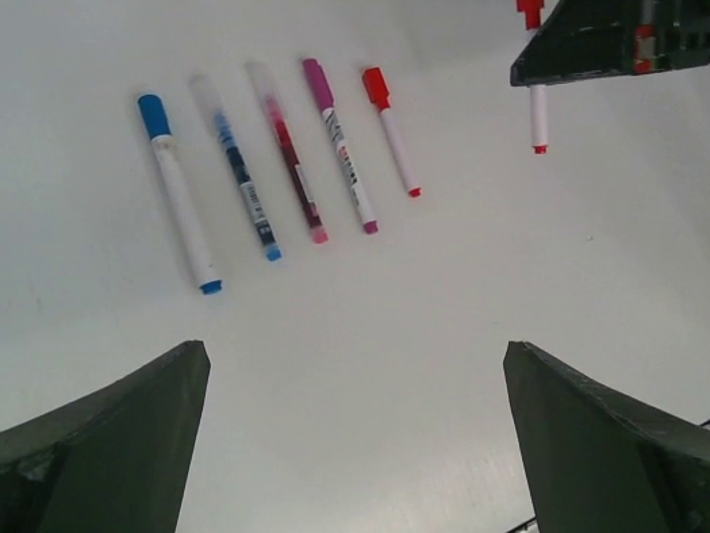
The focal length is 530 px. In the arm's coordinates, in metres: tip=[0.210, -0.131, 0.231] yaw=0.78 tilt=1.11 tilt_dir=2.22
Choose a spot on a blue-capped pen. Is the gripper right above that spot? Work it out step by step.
Blue-capped pen: pixel (204, 94)
Spot straight below the gripper: (279, 382)
Error right in the picture: about -0.059 m
Error up in the picture: about 0.205 m
Picture right, in the arm's axes = (cos(yaw), sin(yaw)) = (cos(0.78), sin(0.78)) = (0.711, 0.703)
Picture up, in the arm's axes = (-sin(yaw), cos(yaw)) = (-0.703, 0.711)
Move = error right * picture right + error up * picture up = -0.059 * (0.711, 0.703) + 0.205 * (-0.703, 0.711) = (-0.186, 0.104) m
Goal = tip + move = (0.210, -0.131) + (-0.186, 0.104) = (0.024, -0.027) m
Distance to move = sqrt((-0.186)^2 + 0.104^2) = 0.213 m
Lined up (within 0.02 m)? 0.213 >= 0.02, so no
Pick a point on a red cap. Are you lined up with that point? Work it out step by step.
Red cap: pixel (373, 77)
Spot straight below the gripper: (279, 382)
Error right in the picture: about 0.066 m
Error up in the picture: about 0.232 m
Picture right, in the arm's axes = (cos(yaw), sin(yaw)) = (cos(0.78), sin(0.78)) = (0.711, 0.703)
Picture up, in the arm's axes = (-sin(yaw), cos(yaw)) = (-0.703, 0.711)
Move = error right * picture right + error up * picture up = 0.066 * (0.711, 0.703) + 0.232 * (-0.703, 0.711) = (-0.116, 0.211) m
Goal = tip + move = (0.210, -0.131) + (-0.116, 0.211) = (0.094, 0.080) m
Distance to move = sqrt((-0.116)^2 + 0.211^2) = 0.241 m
Lined up (within 0.02 m)? 0.241 >= 0.02, so no
